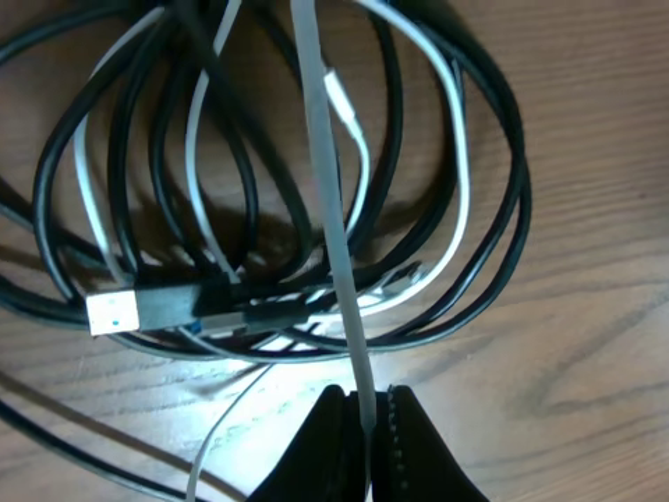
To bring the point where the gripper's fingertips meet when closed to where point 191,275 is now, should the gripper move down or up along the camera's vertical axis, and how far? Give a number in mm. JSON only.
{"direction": "up", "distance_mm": 25}

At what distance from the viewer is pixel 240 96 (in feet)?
0.494

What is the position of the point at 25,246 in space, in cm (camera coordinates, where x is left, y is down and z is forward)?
(10.0, -0.2, 15.3)

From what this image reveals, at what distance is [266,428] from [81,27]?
157 mm

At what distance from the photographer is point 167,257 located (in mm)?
163

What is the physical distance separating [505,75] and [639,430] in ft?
0.694

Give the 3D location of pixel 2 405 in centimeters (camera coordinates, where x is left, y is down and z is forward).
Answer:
(11.4, 5.3, 16.3)

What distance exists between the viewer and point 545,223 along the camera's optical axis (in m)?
0.191

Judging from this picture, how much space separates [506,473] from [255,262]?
17.2cm

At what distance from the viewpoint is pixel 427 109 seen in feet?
0.546

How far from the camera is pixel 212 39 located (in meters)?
0.143

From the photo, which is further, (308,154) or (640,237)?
(640,237)

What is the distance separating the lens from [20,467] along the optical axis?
6.84 inches

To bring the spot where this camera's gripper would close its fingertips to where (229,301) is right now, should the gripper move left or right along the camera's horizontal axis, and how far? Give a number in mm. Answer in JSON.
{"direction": "left", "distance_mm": 40}

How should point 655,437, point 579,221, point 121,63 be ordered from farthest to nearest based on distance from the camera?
1. point 655,437
2. point 579,221
3. point 121,63

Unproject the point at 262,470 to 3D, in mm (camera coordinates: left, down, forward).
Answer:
(30, 94, 195)

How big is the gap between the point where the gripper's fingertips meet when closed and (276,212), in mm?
90

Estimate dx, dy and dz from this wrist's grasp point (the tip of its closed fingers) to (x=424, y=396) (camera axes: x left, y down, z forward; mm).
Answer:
(-35, 32, 108)

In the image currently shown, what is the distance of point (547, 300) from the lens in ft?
0.663

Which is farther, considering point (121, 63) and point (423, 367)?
point (423, 367)

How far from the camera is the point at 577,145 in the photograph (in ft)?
0.601

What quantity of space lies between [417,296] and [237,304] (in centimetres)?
7.6

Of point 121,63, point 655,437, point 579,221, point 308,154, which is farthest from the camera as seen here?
point 655,437

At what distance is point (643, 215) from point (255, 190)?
17.6cm

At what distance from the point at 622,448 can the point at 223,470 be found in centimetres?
21.5

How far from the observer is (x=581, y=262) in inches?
7.89

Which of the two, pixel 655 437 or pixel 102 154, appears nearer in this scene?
pixel 102 154
